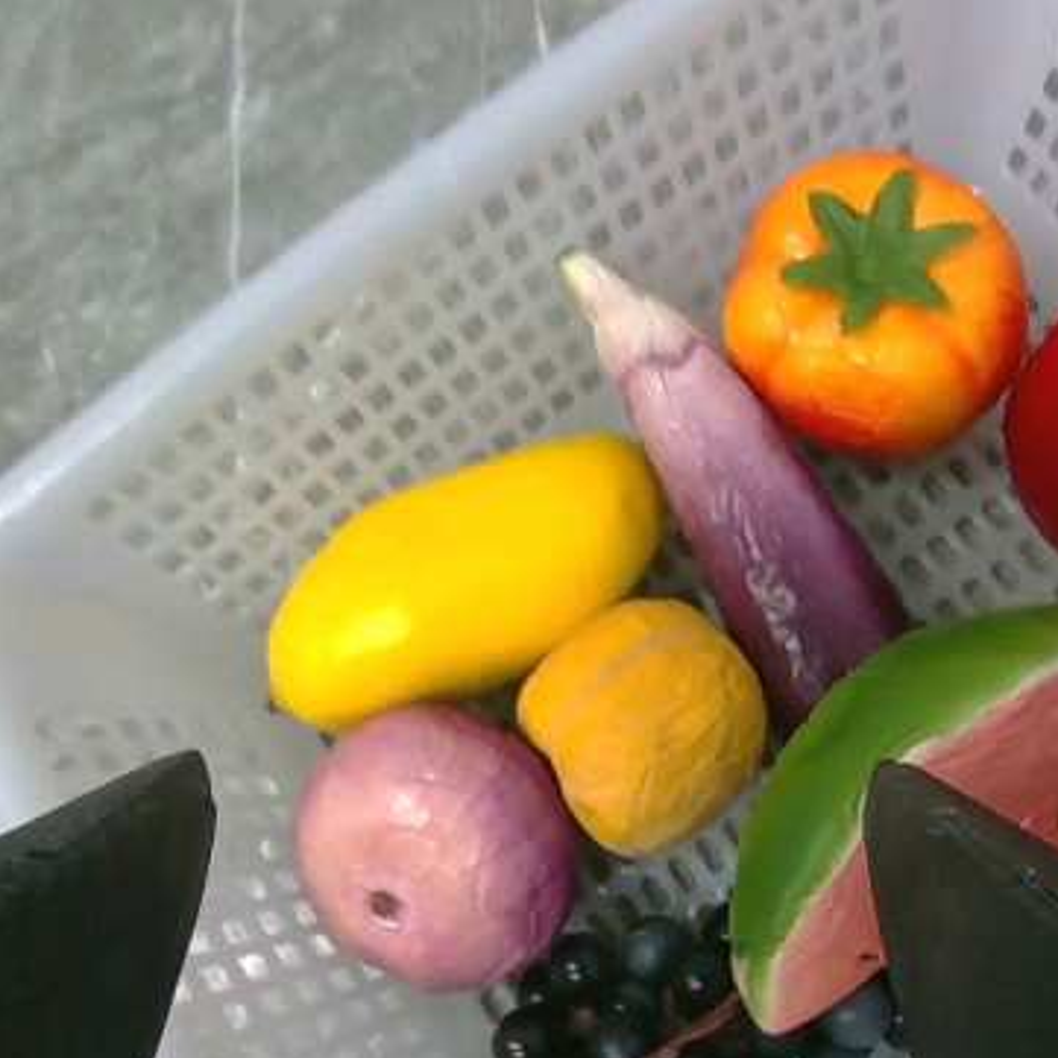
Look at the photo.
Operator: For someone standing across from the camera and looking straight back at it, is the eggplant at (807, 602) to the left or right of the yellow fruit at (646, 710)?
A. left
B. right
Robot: A
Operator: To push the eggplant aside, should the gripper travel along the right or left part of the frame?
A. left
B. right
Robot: B
